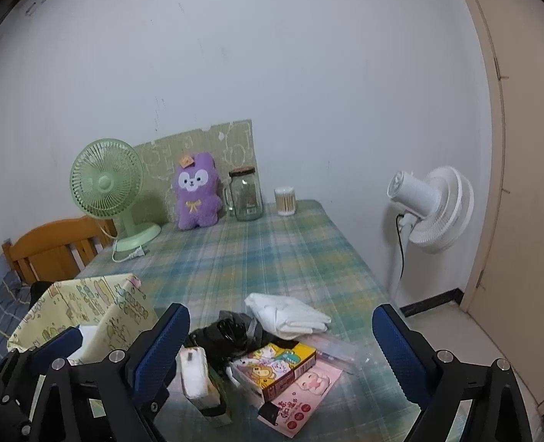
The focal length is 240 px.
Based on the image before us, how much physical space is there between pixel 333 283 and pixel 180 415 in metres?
0.286

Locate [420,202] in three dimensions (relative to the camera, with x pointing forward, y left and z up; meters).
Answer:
(0.597, -0.436, 0.063)

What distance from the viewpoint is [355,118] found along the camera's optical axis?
69.3 centimetres

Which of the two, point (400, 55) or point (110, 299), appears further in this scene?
point (400, 55)

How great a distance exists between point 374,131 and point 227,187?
52.7 cm

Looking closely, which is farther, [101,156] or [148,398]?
[101,156]

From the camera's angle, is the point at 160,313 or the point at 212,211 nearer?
the point at 160,313

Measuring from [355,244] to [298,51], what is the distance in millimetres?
715

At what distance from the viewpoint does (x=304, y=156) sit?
0.730 meters

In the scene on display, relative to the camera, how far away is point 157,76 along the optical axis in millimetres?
594

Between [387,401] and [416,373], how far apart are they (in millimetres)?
168

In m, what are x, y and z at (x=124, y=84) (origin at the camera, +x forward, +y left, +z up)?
(0.584, 0.496, 0.471)

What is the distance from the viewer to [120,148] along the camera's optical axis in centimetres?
50.4

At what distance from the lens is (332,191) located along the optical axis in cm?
77.6

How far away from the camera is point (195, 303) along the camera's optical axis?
0.351 meters

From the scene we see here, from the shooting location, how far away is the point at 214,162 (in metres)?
0.717

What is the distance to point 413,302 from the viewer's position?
102.3 centimetres

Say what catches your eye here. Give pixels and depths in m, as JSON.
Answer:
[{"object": "cartoon box", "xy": [273, 365], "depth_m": 0.190}, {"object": "yellow patterned box", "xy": [87, 310], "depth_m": 0.273}, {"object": "white floor fan", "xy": [431, 208], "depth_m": 0.593}, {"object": "pink packet", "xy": [302, 396], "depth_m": 0.177}, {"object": "black crumpled cloth", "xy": [228, 331], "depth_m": 0.194}, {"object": "green tissue pack", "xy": [200, 383], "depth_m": 0.146}]
